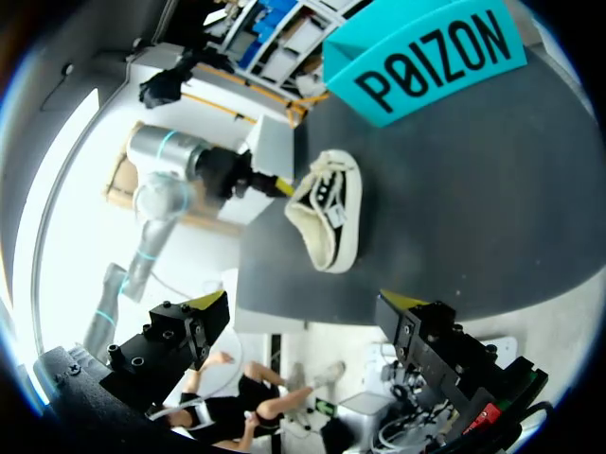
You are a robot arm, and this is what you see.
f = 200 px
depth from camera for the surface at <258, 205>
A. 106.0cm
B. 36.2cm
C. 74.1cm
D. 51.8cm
C
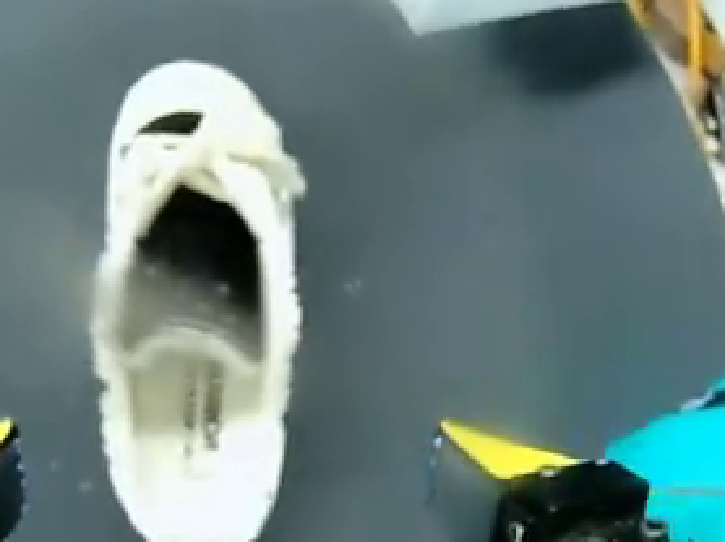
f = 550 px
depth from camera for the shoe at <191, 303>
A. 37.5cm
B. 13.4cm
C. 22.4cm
C
